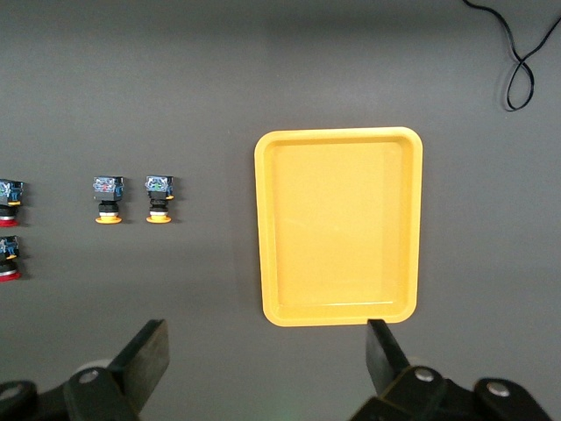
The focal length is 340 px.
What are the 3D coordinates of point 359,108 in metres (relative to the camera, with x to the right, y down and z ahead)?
(0.125, -0.168, 0.550)

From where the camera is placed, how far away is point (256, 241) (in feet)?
1.957

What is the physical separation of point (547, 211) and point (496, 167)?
0.403ft

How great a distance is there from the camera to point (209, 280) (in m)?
0.613

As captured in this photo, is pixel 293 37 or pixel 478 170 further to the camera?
pixel 478 170

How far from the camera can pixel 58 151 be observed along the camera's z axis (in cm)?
57.4

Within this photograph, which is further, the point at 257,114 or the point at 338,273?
the point at 338,273

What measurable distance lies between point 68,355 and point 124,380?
0.679 m

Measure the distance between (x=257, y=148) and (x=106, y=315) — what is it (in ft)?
1.388

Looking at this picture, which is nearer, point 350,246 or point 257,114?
point 257,114

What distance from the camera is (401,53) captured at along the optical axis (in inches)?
20.98

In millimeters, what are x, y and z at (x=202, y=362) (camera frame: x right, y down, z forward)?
(-153, 288, 645)

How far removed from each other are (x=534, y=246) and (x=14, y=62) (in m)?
0.929

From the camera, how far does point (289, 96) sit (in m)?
0.549

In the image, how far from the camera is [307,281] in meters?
0.606

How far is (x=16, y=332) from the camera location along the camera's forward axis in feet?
2.098

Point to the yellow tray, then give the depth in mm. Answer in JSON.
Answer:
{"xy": [338, 226], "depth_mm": 586}

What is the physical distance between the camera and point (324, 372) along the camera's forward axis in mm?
644
